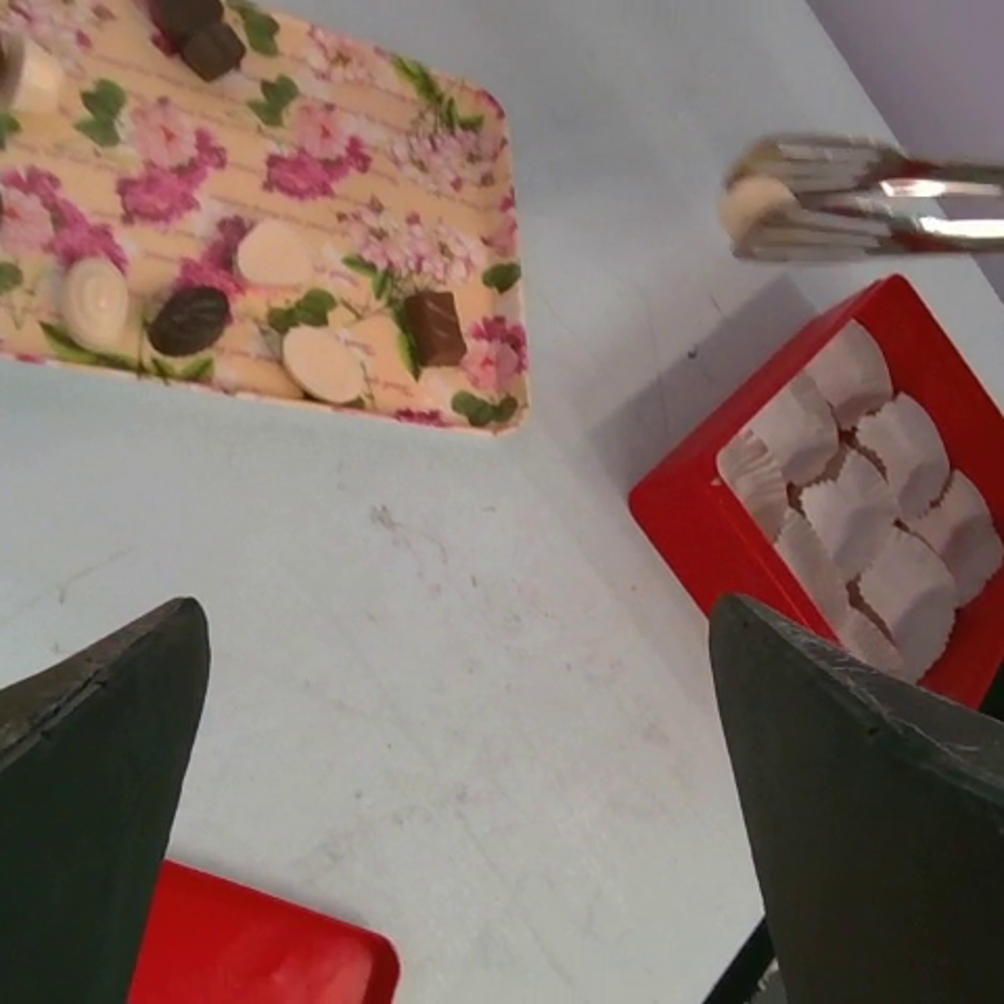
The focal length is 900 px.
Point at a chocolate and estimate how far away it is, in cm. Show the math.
Pixel: (189, 323)
Edge pixels: (160, 352), (221, 292)
Span in pixels = sqrt((221 - 160)^2 + (352 - 292)^2) = 86 px
Actual span: about 3.6 cm
Depth = focal length * actual span / span in pixels = 900 * 3.6 / 86 = 37.7 cm
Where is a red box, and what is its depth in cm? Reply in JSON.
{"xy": [695, 521], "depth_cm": 45.1}
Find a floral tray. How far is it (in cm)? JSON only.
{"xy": [337, 141], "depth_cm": 45.7}
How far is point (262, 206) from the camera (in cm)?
42.2
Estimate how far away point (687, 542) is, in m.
0.462
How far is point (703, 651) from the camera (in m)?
0.476
